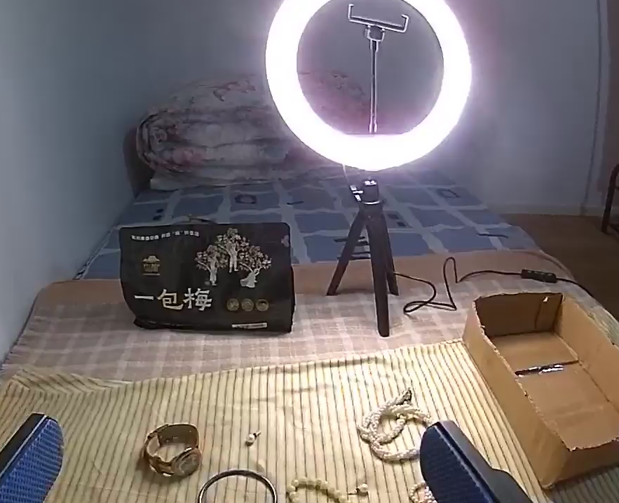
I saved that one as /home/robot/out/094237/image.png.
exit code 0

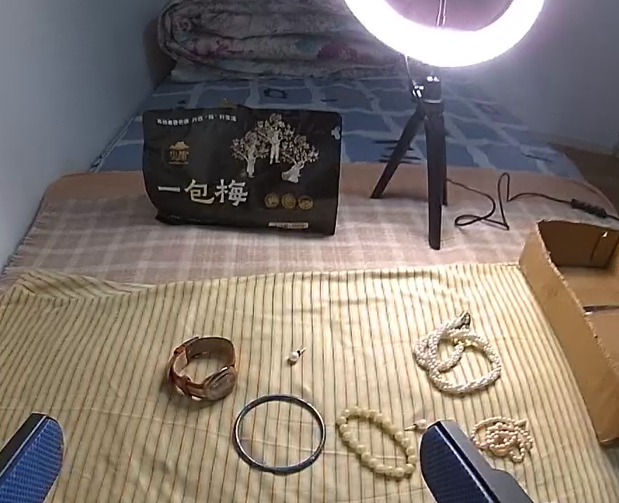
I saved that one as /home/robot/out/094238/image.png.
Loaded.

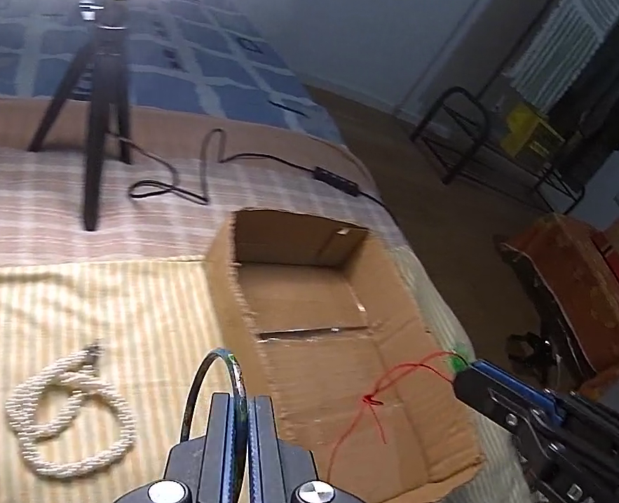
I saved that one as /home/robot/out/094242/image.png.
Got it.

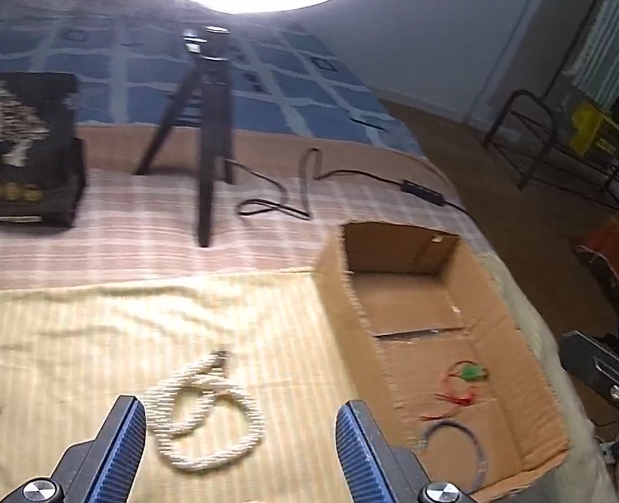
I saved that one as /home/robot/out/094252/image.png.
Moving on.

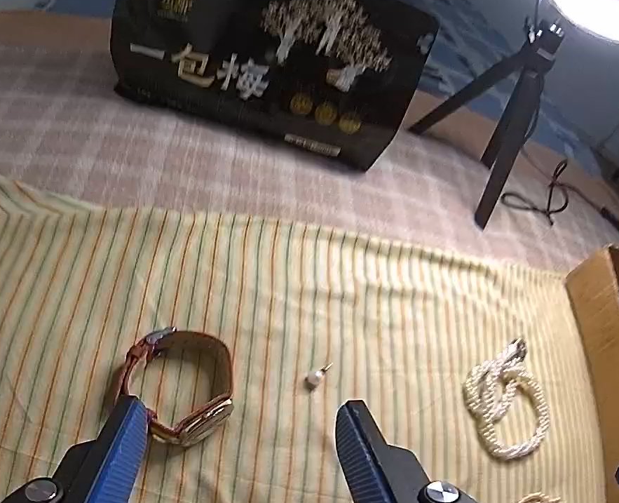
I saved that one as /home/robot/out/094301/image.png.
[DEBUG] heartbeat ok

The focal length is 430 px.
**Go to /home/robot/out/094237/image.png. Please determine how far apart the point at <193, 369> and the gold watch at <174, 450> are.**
About 13.0cm.

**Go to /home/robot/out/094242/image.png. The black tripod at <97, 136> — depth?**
Roughly 32.3cm.

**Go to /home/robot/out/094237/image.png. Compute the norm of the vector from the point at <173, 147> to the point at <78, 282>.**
64.0cm

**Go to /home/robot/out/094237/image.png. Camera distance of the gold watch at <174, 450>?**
The gold watch at <174, 450> sits about 38.3cm away.

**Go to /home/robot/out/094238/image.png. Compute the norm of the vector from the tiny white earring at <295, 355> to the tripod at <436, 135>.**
Close to 30.9cm.

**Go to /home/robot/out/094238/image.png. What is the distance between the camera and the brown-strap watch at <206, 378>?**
Somewhere near 34.8cm.

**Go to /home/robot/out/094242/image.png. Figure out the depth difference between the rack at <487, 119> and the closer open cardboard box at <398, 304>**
132.1cm, approximately.

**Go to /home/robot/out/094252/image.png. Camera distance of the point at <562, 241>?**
The depth is 162.0cm.

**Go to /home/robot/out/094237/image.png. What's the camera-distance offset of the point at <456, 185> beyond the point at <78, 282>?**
About 63.6cm.

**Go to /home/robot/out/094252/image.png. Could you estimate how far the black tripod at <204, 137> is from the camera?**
It's roughly 37.5cm from the lens.

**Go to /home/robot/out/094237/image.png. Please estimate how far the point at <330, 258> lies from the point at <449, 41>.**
Around 46.7cm, point to point.

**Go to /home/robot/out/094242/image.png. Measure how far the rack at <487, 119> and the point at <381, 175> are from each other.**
Around 60.6cm, point to point.

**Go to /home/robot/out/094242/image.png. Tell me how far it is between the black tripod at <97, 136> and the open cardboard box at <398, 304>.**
Close to 31.1cm.

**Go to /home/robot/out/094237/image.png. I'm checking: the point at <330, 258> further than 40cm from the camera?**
yes

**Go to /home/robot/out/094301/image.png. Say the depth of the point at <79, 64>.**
33.4cm or so.

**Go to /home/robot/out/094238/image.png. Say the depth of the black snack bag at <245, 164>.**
The camera is 49.0cm from the black snack bag at <245, 164>.

